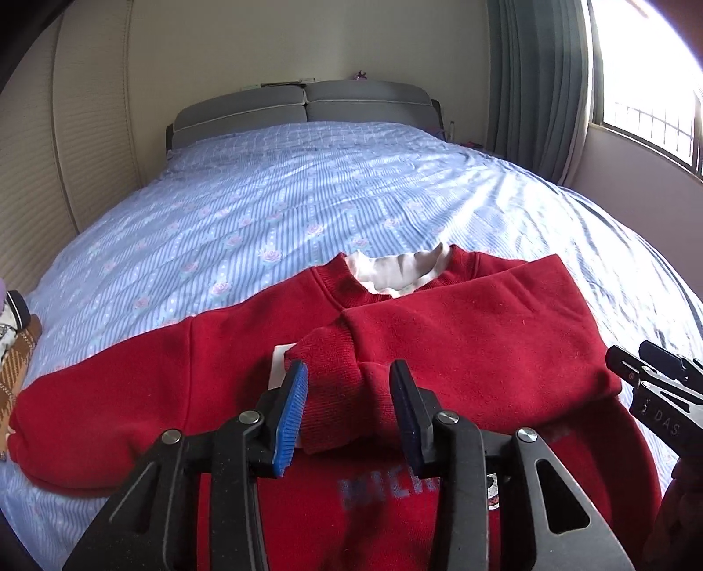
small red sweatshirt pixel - column 462, row 343
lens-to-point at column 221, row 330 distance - 19.7 centimetres
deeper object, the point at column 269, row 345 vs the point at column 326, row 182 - the point at column 326, row 182
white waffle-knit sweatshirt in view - no
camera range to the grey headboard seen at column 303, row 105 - 136.7 centimetres
